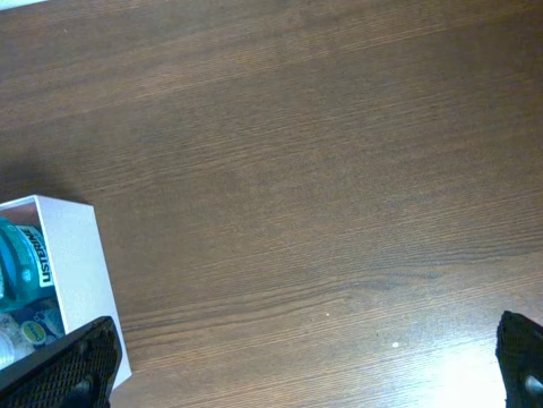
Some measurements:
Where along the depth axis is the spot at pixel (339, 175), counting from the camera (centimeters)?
Around 41.1 centimeters.
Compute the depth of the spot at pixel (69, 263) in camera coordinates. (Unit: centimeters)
Around 34.7 centimeters.
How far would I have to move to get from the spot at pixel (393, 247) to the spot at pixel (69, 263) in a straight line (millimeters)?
Around 323 millimeters.
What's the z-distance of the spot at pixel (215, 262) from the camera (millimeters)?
Around 408 millimeters.
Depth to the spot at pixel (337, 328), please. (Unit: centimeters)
Around 39.2 centimeters.
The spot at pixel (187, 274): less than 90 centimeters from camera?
Yes.
